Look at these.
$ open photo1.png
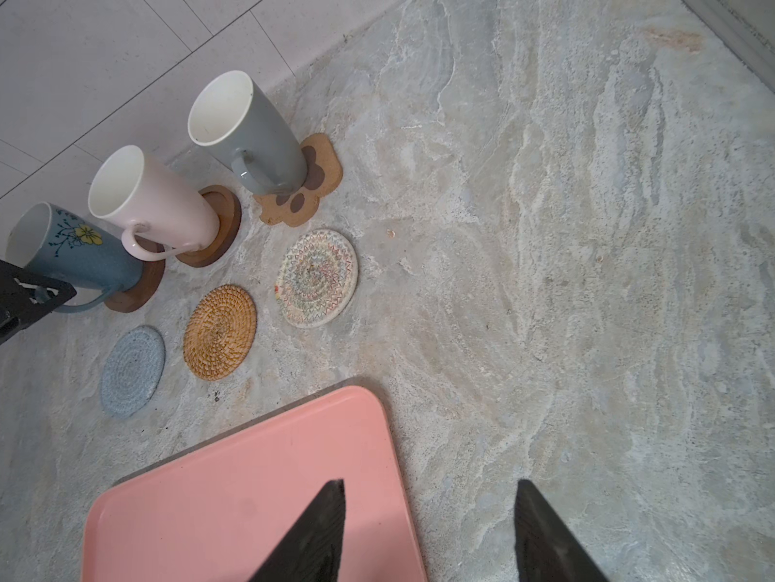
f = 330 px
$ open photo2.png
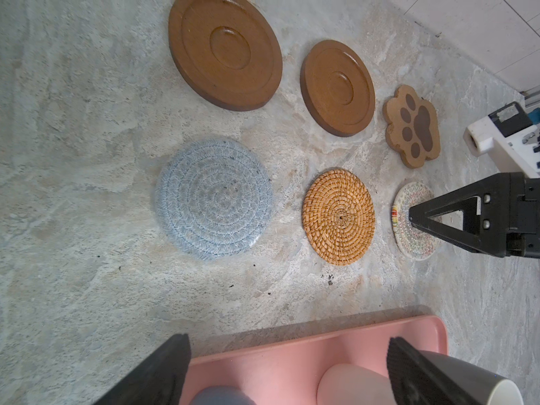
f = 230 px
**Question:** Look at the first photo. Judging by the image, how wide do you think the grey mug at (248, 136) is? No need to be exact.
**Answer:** about 75 mm

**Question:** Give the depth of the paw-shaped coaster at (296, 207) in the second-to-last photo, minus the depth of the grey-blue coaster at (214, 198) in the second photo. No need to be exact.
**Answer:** 187 mm

